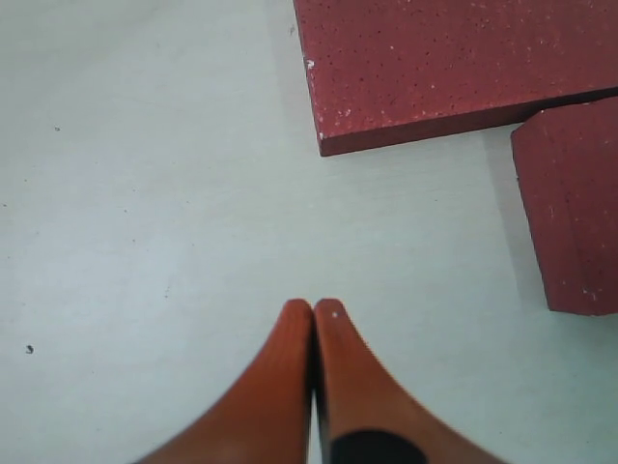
Q: Report the point-to-point distance between the spot at pixel (176,63) and the spot at pixel (20,50).
Options: 11.0cm | 5.5cm
A: 11.0cm
Q: is the camera less than 61cm away from the spot at pixel (379,87)
Options: No | Yes
A: Yes
Q: Depth of the spot at pixel (532,450) from the viewer?
Options: 60.5cm | 29.8cm
A: 29.8cm
